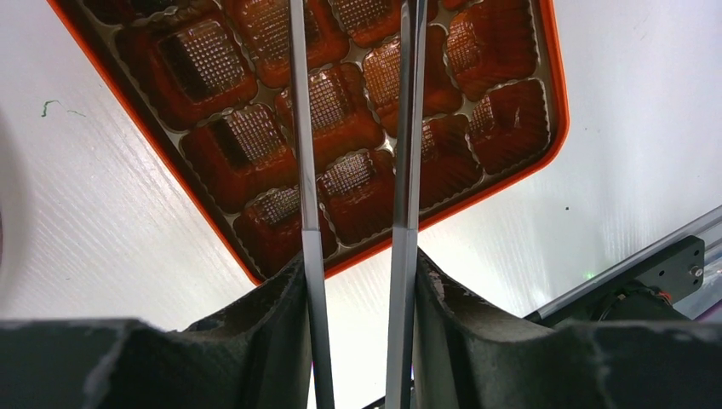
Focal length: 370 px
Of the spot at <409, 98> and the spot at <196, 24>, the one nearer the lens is the spot at <409, 98>.
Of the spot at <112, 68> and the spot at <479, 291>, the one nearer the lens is the spot at <112, 68>.
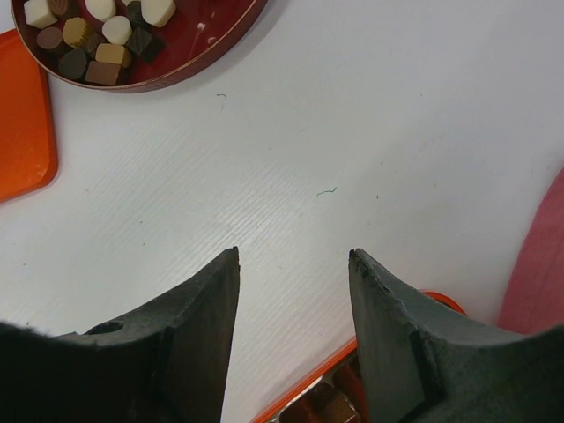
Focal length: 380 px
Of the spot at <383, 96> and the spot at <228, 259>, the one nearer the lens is the spot at <228, 259>.
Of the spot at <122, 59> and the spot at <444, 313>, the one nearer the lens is the spot at <444, 313>.
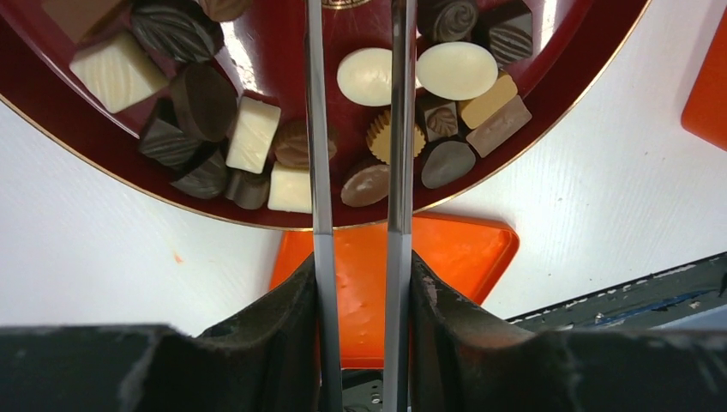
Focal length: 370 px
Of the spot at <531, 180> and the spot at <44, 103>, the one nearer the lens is the spot at <44, 103>.
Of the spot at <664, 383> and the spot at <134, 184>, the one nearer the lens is the spot at <664, 383>.
